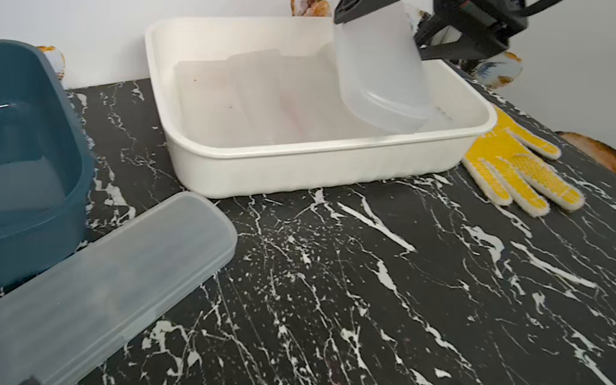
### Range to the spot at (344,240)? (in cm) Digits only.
38.3

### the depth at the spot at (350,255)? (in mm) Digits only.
373

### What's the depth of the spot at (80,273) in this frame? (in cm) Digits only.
27.7

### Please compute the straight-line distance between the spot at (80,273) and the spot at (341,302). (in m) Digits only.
0.201

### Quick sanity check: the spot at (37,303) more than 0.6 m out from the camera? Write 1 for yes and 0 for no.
0

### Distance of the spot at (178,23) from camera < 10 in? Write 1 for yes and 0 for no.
0

